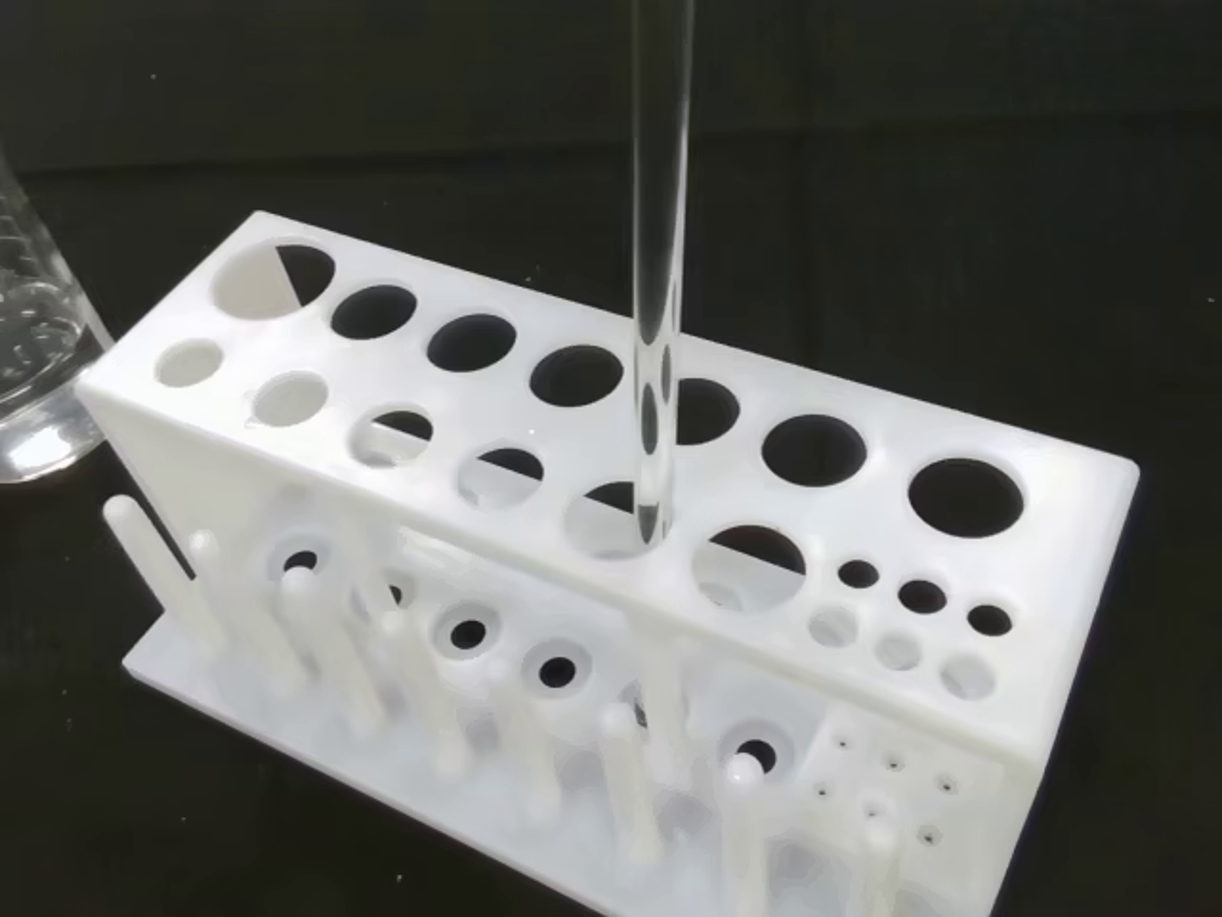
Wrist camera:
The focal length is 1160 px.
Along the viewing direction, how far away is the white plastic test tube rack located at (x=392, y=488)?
approximately 0.246 m

